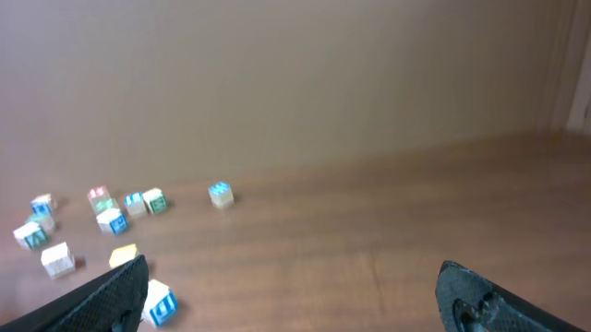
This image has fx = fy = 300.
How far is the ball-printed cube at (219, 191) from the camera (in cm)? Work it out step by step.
Physical size ≈ 4.5 cm
Opposite edges: (215, 183), (227, 206)
Size in the image = √((227 − 215)² + (206 − 183)²) = 26 px
Depth = focal length × physical size / size in the image = 300 × 4.5 / 26 = 51.9 cm
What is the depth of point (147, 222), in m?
0.517
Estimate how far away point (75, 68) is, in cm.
55.1
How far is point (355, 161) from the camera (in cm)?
60.9
